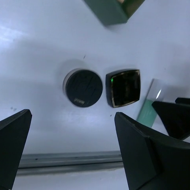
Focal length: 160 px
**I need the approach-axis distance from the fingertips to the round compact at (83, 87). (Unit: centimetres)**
Something like 8.3 cm.

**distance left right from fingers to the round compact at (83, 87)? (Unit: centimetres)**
That's 1.3 cm right.

